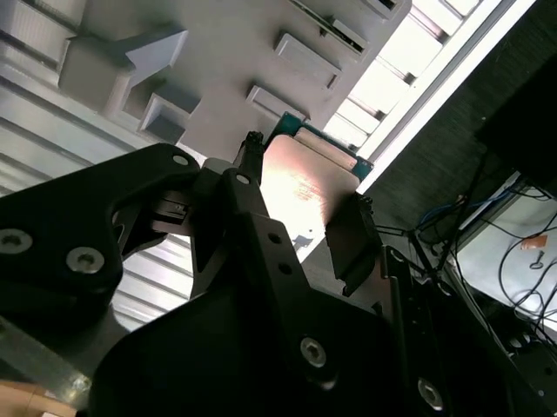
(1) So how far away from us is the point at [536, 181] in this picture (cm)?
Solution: ~93.0 cm
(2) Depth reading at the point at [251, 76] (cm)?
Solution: ~29.7 cm
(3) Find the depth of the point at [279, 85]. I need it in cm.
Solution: ~30.0 cm
